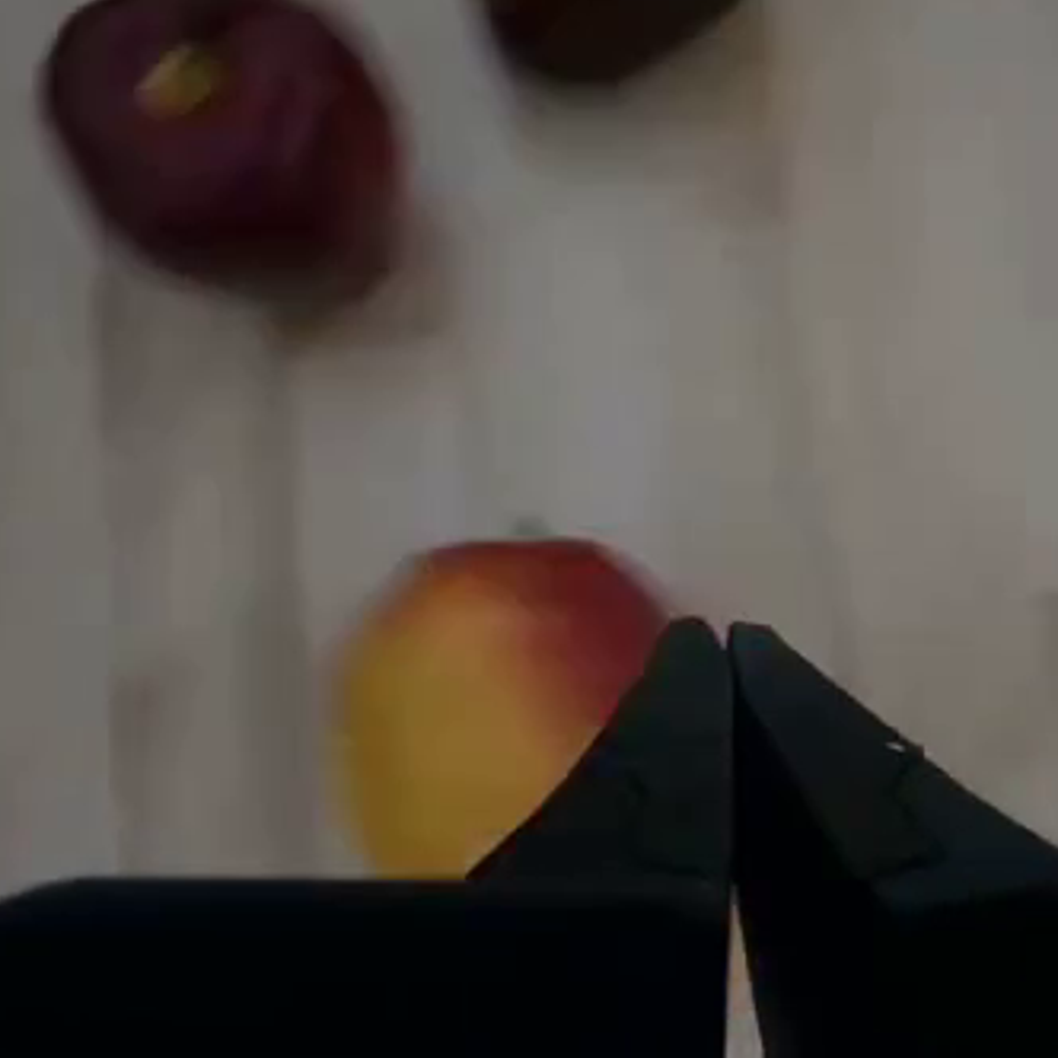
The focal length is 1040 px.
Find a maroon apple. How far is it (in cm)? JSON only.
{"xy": [218, 113], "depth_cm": 20.0}
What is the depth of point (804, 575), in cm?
25.7
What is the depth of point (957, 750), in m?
0.249
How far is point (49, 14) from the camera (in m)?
0.288
